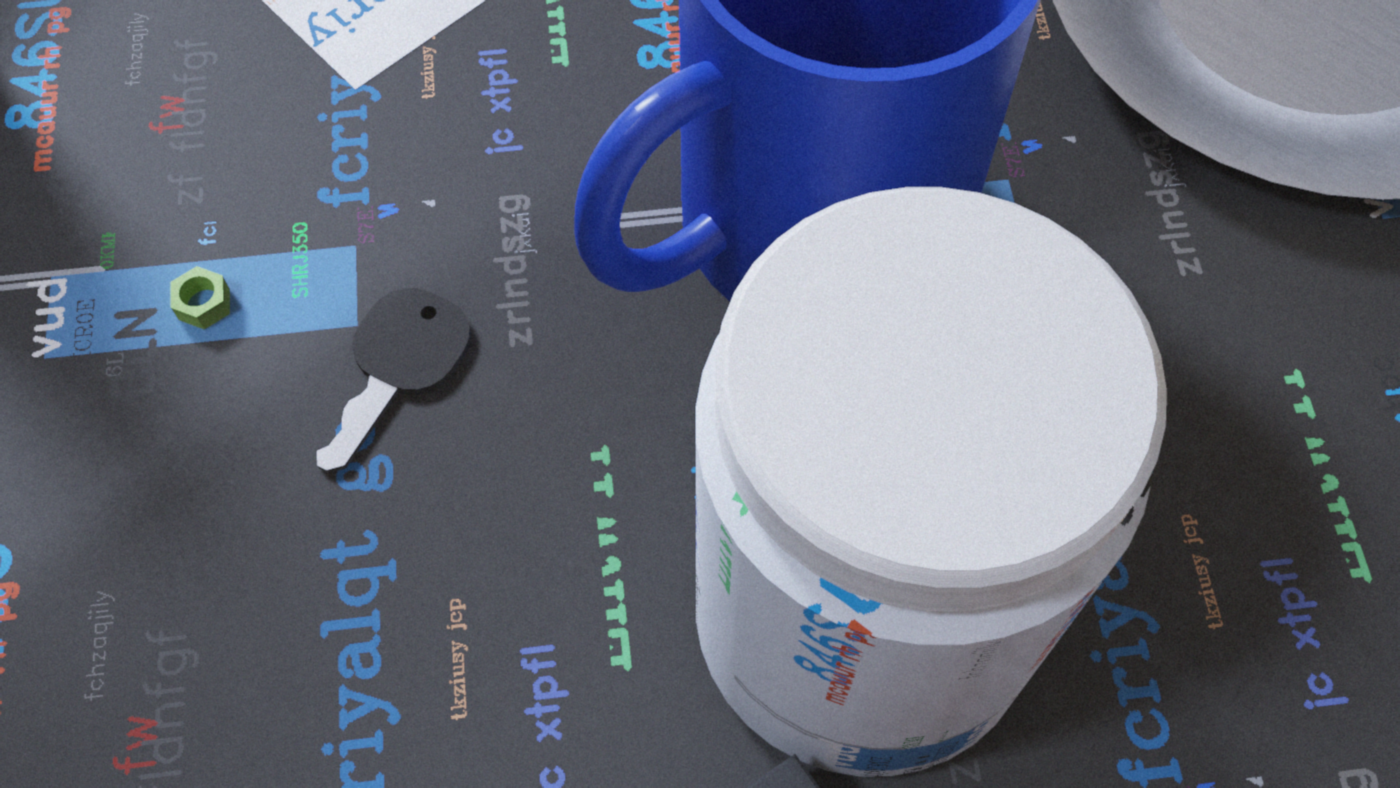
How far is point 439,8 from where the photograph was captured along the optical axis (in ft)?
1.354

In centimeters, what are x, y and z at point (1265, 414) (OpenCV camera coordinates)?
(13.8, 0.5, 35.7)

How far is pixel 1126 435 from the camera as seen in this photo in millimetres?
221

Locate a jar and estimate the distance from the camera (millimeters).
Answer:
(913, 471), 218 millimeters

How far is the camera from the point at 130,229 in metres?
0.380

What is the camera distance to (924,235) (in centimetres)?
23.7

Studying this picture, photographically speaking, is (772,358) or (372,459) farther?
(372,459)

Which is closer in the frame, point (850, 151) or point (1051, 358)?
point (1051, 358)

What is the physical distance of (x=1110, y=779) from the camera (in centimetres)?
31.7

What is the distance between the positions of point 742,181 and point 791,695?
114mm

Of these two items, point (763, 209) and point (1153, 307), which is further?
point (1153, 307)

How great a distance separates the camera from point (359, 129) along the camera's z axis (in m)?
0.394

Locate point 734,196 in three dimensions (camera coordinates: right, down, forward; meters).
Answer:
(0.008, -0.044, 0.329)

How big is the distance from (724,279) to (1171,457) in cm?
11.6

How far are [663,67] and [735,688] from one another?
7.19 inches

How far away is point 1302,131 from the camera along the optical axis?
382 millimetres

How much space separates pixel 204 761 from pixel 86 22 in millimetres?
216

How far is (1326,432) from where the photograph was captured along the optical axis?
35.5 centimetres

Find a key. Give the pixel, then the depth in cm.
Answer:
(398, 362), 35.9 cm
